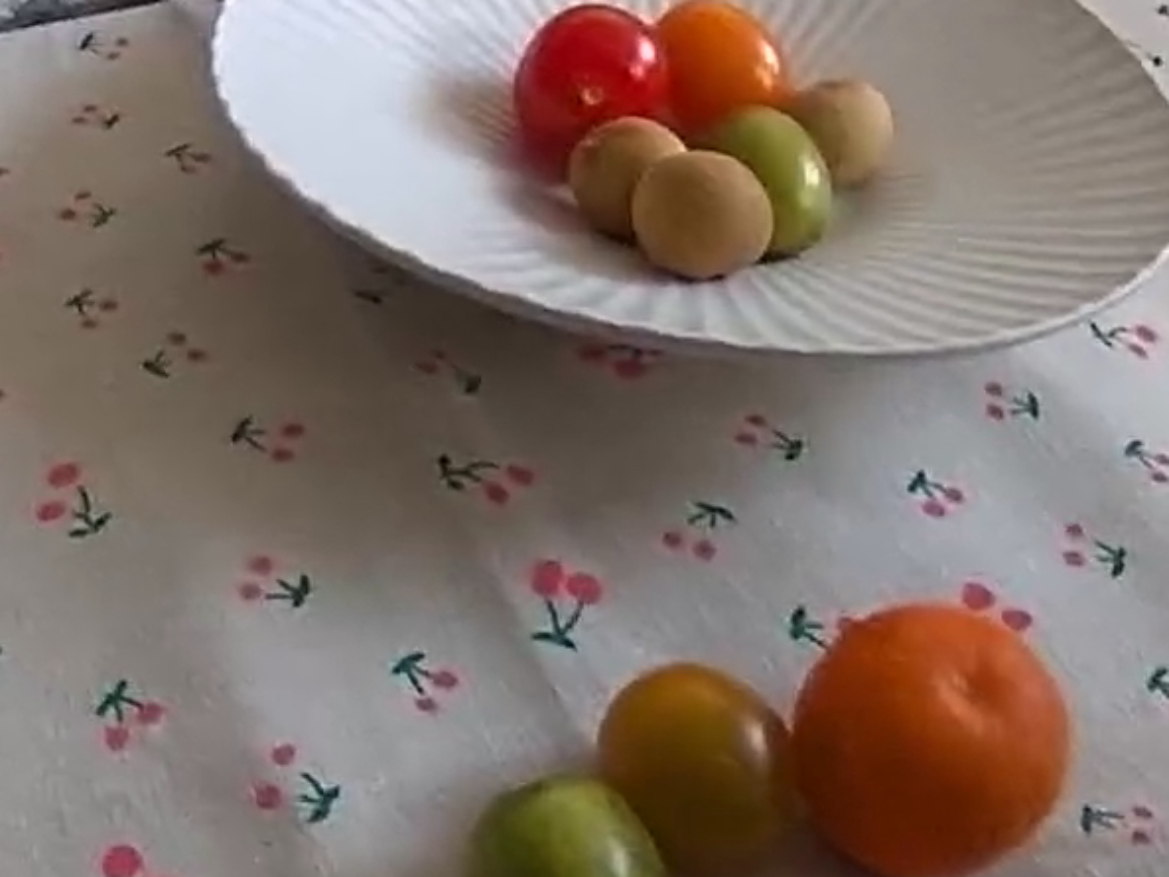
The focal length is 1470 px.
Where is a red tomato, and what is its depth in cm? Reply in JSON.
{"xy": [592, 66], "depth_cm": 30.1}
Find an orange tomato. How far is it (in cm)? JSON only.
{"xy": [724, 66], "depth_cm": 31.7}
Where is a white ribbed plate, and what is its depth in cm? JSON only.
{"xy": [1030, 192], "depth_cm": 30.1}
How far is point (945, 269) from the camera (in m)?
0.284
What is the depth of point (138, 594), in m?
0.241
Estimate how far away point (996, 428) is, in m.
0.285
